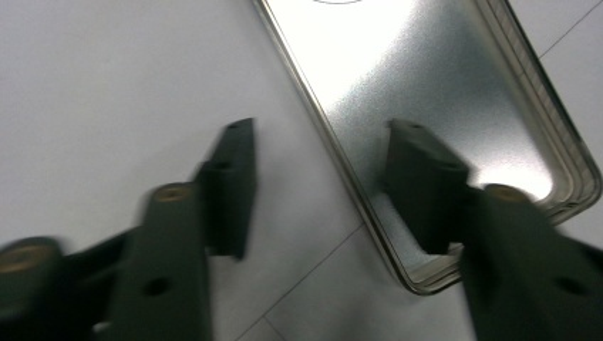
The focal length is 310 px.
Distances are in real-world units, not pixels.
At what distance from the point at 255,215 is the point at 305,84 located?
0.162 feet

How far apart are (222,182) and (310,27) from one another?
0.071m

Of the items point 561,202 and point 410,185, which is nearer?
point 410,185

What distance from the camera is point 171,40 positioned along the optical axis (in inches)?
4.27

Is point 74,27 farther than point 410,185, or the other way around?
point 74,27

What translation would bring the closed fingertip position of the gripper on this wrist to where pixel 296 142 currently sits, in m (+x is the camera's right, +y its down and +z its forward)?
(-0.007, -0.005, 0.001)

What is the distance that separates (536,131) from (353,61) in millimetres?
74

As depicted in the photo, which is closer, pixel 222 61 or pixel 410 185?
pixel 410 185

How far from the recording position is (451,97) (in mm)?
114

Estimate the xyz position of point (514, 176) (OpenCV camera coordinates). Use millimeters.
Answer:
(79, 2, 113)

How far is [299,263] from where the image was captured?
0.106m

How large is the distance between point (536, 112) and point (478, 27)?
0.128 feet

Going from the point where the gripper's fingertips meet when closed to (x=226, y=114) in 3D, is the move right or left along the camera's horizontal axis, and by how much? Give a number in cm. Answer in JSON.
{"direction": "left", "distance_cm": 3.1}

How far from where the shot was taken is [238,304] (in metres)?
0.103

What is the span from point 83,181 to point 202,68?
0.182ft

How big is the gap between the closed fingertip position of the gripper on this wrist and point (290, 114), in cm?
1.8

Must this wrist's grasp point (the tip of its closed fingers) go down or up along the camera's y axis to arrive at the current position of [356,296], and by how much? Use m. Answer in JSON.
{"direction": "down", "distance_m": 0.048}

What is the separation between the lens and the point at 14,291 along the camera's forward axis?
5.0 cm

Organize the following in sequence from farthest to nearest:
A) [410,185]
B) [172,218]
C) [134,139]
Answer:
[134,139]
[410,185]
[172,218]

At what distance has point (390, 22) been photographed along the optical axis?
11.5cm

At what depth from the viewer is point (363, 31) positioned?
0.114 meters

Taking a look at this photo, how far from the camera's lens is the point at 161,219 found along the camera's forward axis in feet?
0.212

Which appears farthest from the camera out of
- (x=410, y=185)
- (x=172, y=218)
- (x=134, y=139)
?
(x=134, y=139)

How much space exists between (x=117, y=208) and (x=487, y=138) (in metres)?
0.133

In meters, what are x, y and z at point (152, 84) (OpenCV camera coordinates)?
(-0.052, -0.030, 0.107)

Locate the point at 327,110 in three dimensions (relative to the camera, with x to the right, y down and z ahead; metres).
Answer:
(0.009, -0.022, 0.111)

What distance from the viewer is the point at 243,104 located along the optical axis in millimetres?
109
